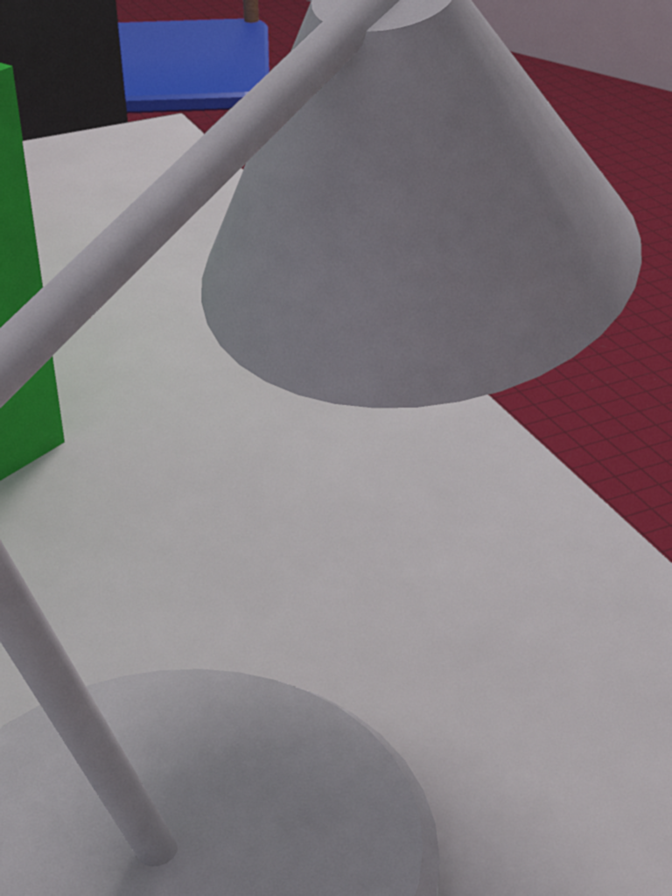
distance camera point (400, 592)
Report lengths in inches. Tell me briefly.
Roughly 22.1 inches from the viewpoint.

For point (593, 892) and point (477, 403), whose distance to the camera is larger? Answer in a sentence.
Point (477, 403) is farther.

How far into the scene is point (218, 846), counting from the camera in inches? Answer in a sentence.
That's 17.1 inches.

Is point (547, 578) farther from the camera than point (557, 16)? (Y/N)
N

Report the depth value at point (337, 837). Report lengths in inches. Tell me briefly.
17.2 inches from the camera.

